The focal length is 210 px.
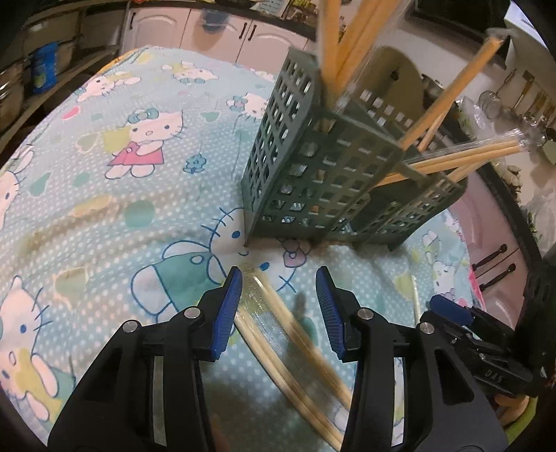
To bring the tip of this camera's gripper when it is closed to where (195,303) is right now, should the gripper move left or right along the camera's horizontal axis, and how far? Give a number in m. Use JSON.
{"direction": "left", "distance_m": 0.048}

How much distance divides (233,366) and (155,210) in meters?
0.114

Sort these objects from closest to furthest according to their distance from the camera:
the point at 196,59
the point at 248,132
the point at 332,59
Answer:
the point at 332,59
the point at 248,132
the point at 196,59

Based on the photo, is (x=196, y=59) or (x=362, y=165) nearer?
(x=362, y=165)

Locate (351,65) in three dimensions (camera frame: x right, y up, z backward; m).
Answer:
(0.029, 0.061, -0.064)

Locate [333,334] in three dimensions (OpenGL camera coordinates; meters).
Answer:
(0.023, -0.046, -0.077)

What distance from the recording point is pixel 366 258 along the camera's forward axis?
19.0 centimetres

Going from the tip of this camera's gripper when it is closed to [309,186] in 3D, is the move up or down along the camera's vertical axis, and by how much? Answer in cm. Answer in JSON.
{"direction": "up", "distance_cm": 5.5}

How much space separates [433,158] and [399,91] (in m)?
0.068

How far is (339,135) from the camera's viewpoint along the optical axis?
0.091 meters

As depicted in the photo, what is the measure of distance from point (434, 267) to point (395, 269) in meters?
0.107

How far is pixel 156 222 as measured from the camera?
0.422ft

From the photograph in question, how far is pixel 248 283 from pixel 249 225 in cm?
3.9

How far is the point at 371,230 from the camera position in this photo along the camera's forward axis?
0.178 meters

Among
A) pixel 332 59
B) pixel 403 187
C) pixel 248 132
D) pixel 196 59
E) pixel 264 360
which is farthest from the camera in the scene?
pixel 196 59

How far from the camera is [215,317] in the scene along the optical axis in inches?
3.00

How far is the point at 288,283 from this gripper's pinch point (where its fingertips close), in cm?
1.8

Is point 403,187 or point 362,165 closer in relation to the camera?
point 362,165

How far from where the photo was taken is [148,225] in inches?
4.91

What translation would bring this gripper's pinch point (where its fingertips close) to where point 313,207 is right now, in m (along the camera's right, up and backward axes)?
(0.024, 0.045, -0.011)

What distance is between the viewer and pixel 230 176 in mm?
181

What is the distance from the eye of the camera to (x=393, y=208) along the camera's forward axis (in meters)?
0.153

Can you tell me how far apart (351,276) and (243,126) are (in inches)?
7.99

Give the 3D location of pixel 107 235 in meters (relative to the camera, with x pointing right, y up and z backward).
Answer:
(-0.111, -0.009, -0.107)

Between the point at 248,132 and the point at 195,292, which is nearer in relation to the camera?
the point at 195,292

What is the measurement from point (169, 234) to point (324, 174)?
0.338ft

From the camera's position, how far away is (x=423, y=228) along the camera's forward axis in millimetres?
274
